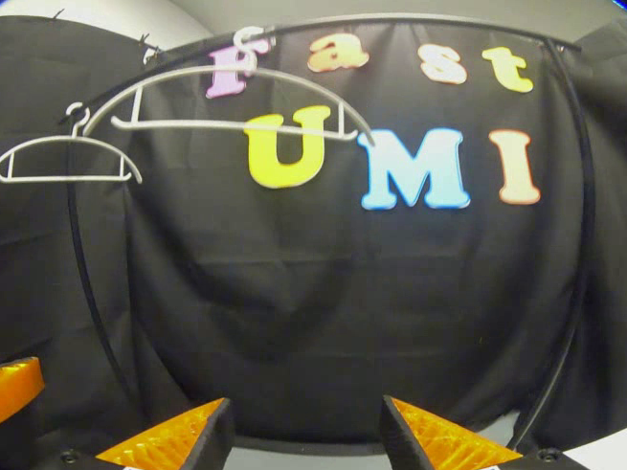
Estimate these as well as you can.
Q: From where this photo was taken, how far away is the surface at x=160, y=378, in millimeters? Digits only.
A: 925
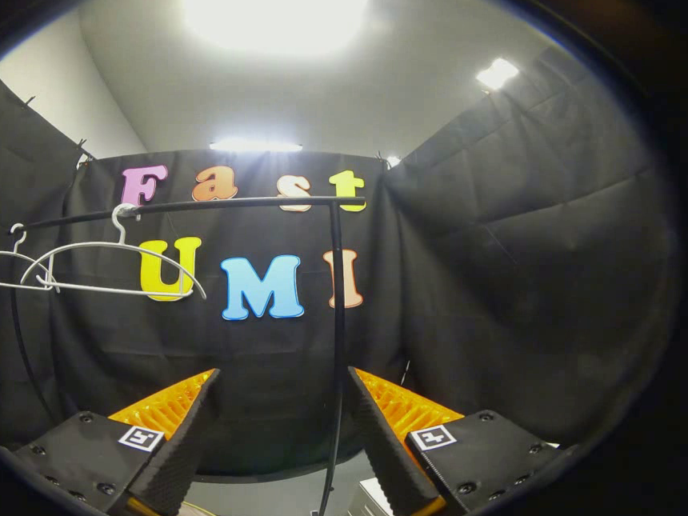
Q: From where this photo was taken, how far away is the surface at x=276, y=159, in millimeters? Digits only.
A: 1246
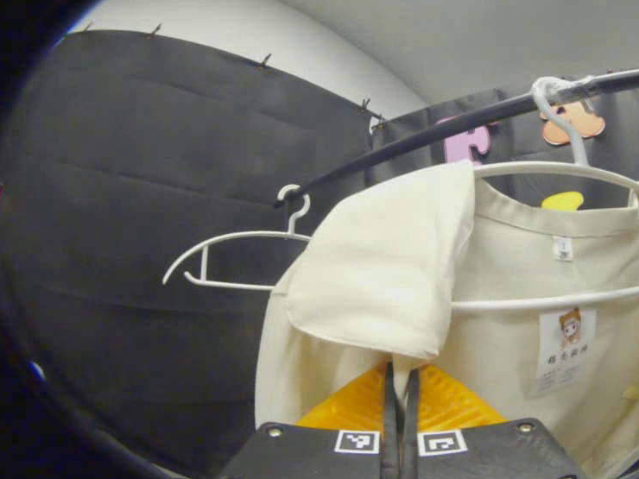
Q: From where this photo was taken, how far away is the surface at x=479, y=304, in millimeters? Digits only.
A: 145
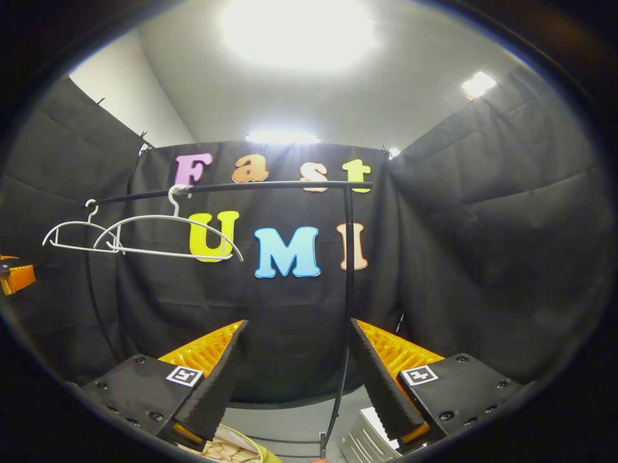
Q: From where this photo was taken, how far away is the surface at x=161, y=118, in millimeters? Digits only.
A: 1684
